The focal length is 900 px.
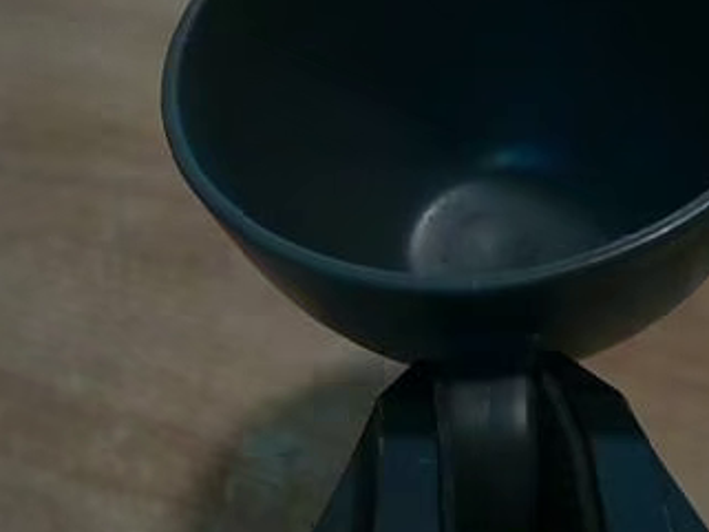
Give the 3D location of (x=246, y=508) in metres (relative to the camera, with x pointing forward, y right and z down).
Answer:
(0.203, -0.024, 0.054)

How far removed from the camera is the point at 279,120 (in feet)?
0.448

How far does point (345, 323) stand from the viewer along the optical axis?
0.105 metres

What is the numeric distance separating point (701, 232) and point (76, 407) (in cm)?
17.5

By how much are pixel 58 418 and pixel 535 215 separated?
13.1 cm

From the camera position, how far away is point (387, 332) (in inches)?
4.01

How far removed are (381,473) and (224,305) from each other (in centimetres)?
16.2

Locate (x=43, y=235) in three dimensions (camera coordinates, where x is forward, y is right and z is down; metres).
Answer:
(0.265, -0.091, -0.009)

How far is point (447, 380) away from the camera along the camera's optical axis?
10.0cm

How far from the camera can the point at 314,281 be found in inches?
3.77

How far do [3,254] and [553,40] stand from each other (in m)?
0.179

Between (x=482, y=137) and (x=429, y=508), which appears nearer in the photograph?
(x=429, y=508)

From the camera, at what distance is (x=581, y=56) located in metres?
0.146

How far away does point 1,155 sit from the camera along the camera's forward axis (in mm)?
291

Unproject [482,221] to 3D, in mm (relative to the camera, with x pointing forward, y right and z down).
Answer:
(160, 23, -8)

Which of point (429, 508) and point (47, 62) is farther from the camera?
point (47, 62)

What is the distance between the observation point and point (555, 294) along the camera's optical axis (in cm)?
8.7

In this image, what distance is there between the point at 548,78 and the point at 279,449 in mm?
109

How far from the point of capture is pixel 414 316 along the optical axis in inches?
3.74

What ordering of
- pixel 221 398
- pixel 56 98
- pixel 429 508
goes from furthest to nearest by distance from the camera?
pixel 56 98, pixel 221 398, pixel 429 508

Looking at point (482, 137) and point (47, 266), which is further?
point (47, 266)

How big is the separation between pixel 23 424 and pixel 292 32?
0.443 ft

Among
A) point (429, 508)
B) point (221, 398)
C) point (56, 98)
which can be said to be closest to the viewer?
point (429, 508)
